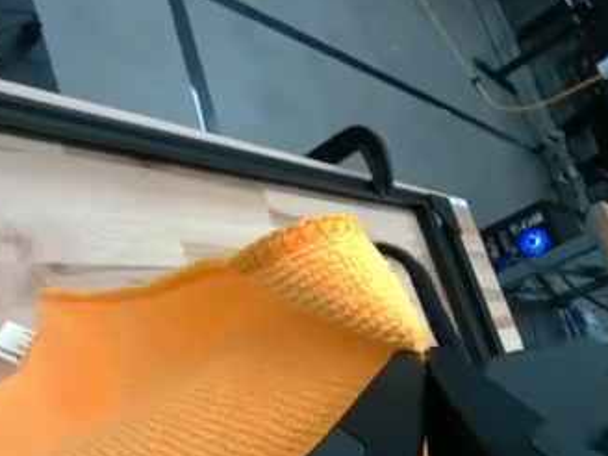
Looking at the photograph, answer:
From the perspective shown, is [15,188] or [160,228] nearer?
[15,188]

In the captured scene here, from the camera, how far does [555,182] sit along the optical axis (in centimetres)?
477.6

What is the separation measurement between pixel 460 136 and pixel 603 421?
378.8cm

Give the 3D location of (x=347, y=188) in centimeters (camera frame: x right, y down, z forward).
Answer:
(5.4, -4.7, 72.4)

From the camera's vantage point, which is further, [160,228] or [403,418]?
[160,228]

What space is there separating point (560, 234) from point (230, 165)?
2595 mm

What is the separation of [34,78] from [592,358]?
76.8 cm

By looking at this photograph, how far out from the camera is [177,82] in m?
2.030

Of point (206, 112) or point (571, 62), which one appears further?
point (571, 62)

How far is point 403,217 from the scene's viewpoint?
81.2 centimetres

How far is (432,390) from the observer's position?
0.283 feet

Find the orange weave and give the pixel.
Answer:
(171,397)

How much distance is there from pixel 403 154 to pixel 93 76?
168.6cm

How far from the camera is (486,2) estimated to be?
512.5 cm

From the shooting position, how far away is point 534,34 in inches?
191.17

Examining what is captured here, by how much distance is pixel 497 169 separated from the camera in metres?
4.063

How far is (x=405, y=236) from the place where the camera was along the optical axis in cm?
79.5

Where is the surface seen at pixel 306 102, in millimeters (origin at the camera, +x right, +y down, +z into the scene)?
(20, -520, 2570)
